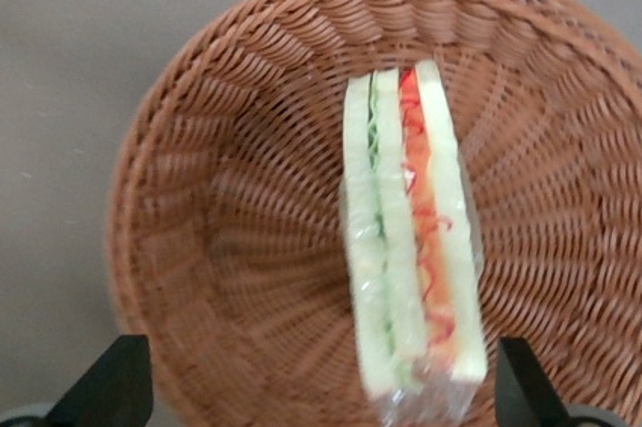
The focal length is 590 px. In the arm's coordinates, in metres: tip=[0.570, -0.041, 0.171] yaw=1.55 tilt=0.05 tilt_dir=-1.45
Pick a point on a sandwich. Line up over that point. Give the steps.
Sandwich: at (411, 243)
Where the gripper would land: (348, 257)
Error right in the picture ≈ 0.025 m
Error up in the picture ≈ 0.006 m
Picture right, in the arm's axes = (cos(yaw), sin(yaw)) = (cos(1.55), sin(1.55)) = (0.021, 1.000)
Picture up, in the arm's axes = (-sin(yaw), cos(yaw)) = (-1.000, 0.021)
Move = error right × picture right + error up × picture up = 0.025 × (0.021, 1.000) + 0.006 × (-1.000, 0.021) = (-0.005, 0.025) m
Goal = tip + move = (0.570, -0.041) + (-0.005, 0.025) = (0.565, -0.016) m
Length of the move = √((-0.005)² + 0.025²) = 0.025 m
Lined up before moving (within 0.02 m)? 0.025 ≥ 0.02, so no
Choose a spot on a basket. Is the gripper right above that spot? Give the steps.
Basket: at (188, 106)
Where the gripper would land: (348, 257)
Error right in the picture ≈ -0.080 m
Error up in the picture ≈ 0.057 m
Picture right, in the arm's axes = (cos(yaw), sin(yaw)) = (cos(1.55), sin(1.55)) = (0.021, 1.000)
Picture up, in the arm's axes = (-sin(yaw), cos(yaw)) = (-1.000, 0.021)
Move = error right × picture right + error up × picture up = -0.080 × (0.021, 1.000) + 0.057 × (-1.000, 0.021) = (-0.059, -0.079) m
Goal = tip + move = (0.570, -0.041) + (-0.059, -0.079) = (0.511, -0.120) m
Length of the move = √((-0.059)² + (-0.079)²) = 0.099 m
Lined up (within 0.02 m)? 0.099 ≥ 0.02, so no
